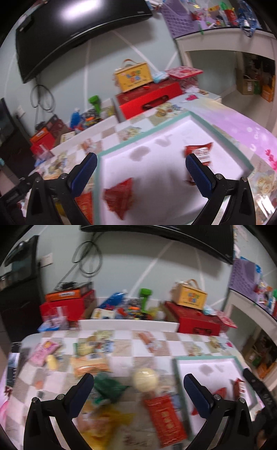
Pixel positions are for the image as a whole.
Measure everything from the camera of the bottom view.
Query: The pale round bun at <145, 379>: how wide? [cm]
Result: My estimate is 5.9cm.
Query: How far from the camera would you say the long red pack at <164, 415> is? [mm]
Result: The camera is 175mm from the long red pack at <164, 415>.
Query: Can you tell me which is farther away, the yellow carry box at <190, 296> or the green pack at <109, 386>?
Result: Probably the yellow carry box.
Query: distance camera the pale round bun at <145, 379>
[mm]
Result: It's 214mm away.
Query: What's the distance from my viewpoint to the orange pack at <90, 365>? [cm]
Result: It's roughly 22.3cm from the lens.
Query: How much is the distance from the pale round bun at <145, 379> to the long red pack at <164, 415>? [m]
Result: Close to 0.089m.
